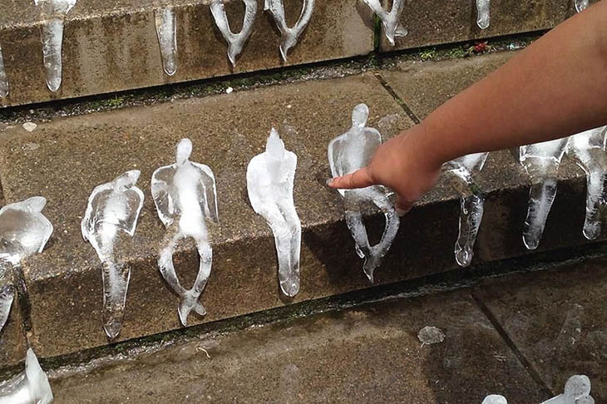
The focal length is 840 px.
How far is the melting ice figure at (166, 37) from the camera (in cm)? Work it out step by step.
Edges: (165, 7), (170, 76)
Real size ≈ 19.8 cm
Size in the image = √((170 - 165)² + (76 - 7)²) = 69 px
Depth = focal length · real size / size in the image = 840 · 19.8 / 69 = 241.0 cm
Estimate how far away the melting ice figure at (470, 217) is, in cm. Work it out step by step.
Edges: (470, 154), (460, 266)
Real size ≈ 29.7 cm
Size in the image = √((470 - 460)² + (266 - 154)²) = 112 px
Depth = focal length · real size / size in the image = 840 · 29.7 / 112 = 222.8 cm
